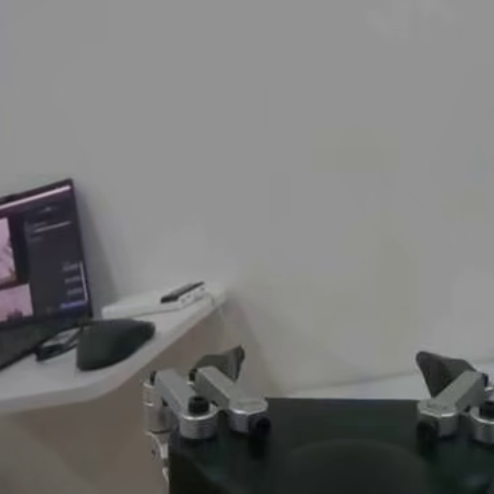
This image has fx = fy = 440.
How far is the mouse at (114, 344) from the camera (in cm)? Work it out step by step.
Physical size ≈ 6.9 cm
Endpoints: (78, 344), (142, 344)
Size in pixels = 142 - 78 = 64 px
Depth = focal length · physical size / size in pixels = 440 · 6.9 / 64 = 47.4 cm
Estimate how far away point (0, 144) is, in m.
0.808
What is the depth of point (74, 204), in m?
0.774
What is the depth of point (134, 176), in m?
0.762
